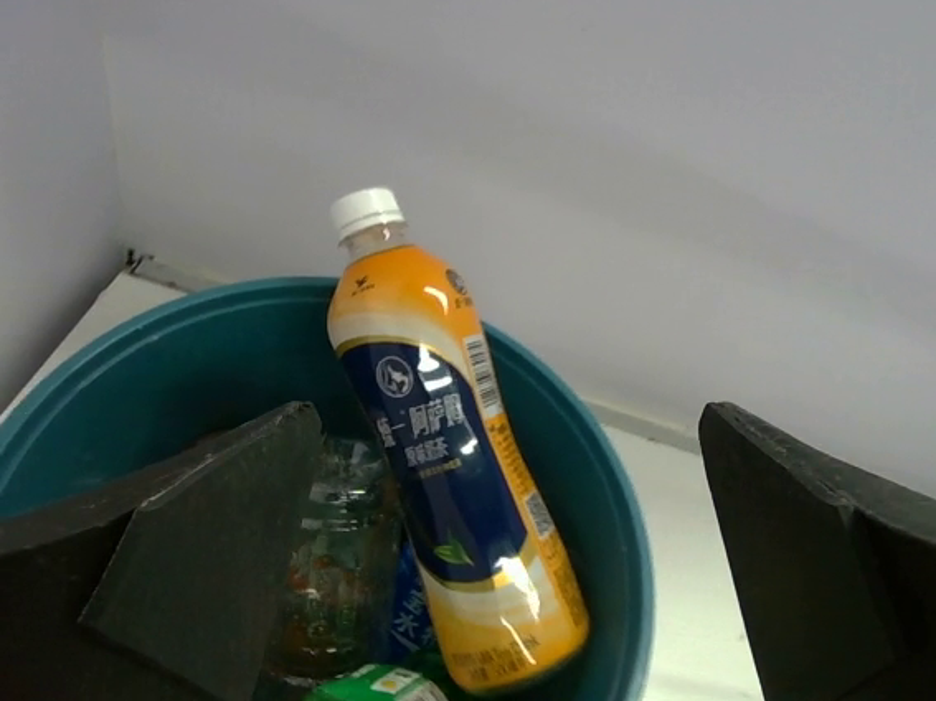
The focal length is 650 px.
Question: Can you estimate how wide the bottle at (507,614) actually is in cm?
Answer: Roughly 5.4 cm.

